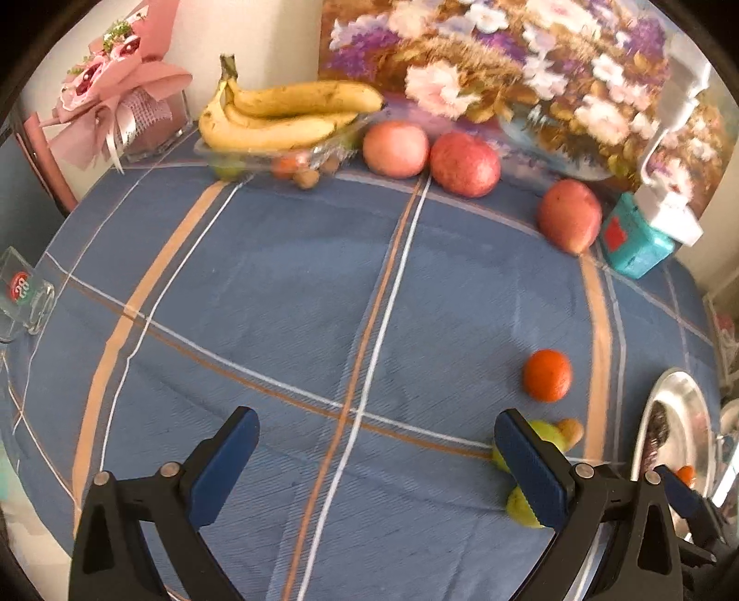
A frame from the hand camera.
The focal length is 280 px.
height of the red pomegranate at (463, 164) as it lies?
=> About 53 mm.
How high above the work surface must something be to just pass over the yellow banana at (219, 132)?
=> About 80 mm.
